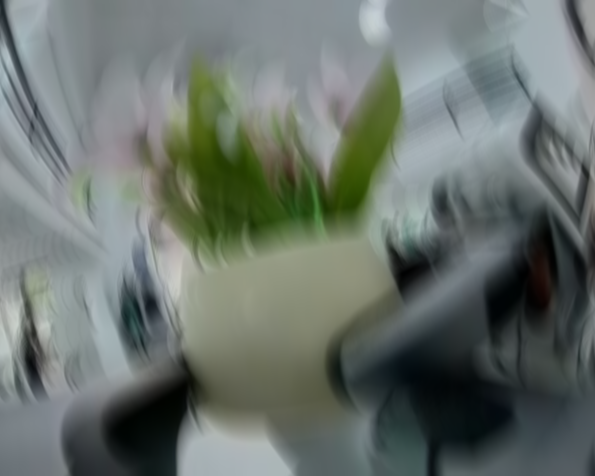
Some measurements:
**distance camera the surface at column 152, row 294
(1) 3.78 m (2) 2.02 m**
(1) 3.78 m

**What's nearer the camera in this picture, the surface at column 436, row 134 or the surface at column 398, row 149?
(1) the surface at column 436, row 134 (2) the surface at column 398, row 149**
(1) the surface at column 436, row 134

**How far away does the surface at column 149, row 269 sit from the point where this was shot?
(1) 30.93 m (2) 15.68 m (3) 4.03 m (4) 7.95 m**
(3) 4.03 m

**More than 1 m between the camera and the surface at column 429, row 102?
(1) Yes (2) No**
(1) Yes

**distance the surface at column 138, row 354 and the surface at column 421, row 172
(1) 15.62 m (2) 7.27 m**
(2) 7.27 m

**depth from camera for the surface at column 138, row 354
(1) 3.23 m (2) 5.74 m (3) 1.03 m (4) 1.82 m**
(1) 3.23 m

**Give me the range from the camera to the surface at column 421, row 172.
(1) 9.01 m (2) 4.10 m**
(2) 4.10 m

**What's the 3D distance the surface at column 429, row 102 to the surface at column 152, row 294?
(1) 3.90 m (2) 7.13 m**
(2) 7.13 m

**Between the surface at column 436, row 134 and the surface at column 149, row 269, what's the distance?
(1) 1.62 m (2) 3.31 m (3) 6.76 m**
(3) 6.76 m

